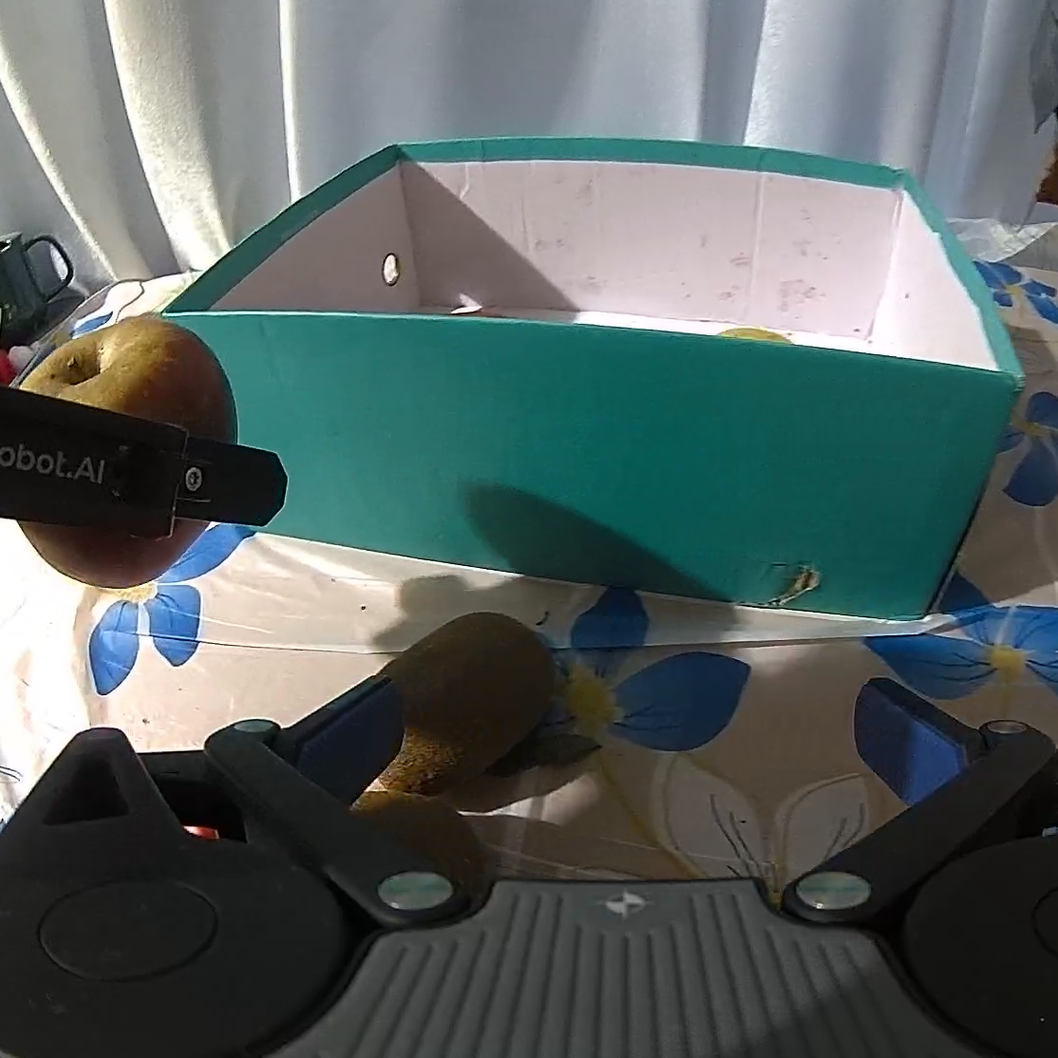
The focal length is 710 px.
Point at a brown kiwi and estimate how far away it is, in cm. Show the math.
Position in the image: (468, 691)
Opposite edges: (415, 644), (497, 762)
Apparent size = √((497 - 415)² + (762 - 644)²) = 144 px
True size ≈ 4.1 cm
Distance = focal length × true size / apparent size = 710 × 4.1 / 144 = 20.2 cm
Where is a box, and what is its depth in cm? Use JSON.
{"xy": [615, 444], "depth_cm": 21.1}
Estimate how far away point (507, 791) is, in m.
0.203
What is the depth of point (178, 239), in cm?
47.3
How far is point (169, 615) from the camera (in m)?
0.247
